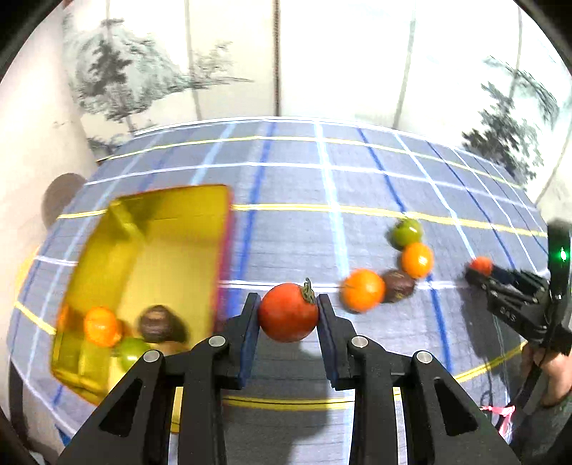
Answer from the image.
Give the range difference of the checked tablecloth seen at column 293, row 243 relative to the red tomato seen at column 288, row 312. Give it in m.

Looks like 0.143 m.

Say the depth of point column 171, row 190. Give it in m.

It's about 0.229 m away.

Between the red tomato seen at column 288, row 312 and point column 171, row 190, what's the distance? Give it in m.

Straight line: 0.210 m.

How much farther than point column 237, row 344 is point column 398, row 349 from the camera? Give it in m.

By about 0.087 m.

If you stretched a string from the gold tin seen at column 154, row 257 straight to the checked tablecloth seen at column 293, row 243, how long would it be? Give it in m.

It's about 0.165 m.

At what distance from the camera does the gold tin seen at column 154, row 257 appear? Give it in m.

It's about 0.224 m away.

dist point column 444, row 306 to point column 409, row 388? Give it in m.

Best guess: 0.181 m.

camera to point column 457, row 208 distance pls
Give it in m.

That's 0.291 m.

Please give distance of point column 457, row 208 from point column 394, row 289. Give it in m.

Close to 0.250 m.

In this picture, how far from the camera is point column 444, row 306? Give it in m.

The camera is 0.185 m from point column 444, row 306.

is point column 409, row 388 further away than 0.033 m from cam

Yes.

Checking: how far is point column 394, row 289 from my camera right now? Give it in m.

It's roughly 0.175 m from the lens.

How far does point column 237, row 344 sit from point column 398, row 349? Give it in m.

Looks like 0.160 m.

